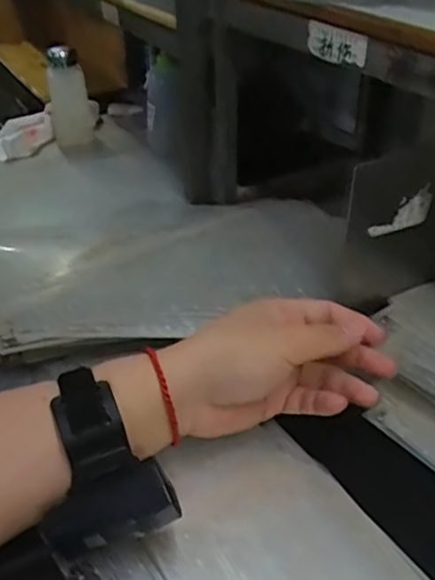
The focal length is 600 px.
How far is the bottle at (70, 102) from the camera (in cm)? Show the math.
Edges: (61, 45), (77, 145)
Actual span ≈ 14.8 cm
Span in pixels = √((77 − 61)² + (145 − 45)²) = 101 px
Distance from the camera = focal length × actual span ÷ span in pixels = 600 × 14.8 ÷ 101 = 87.9 cm
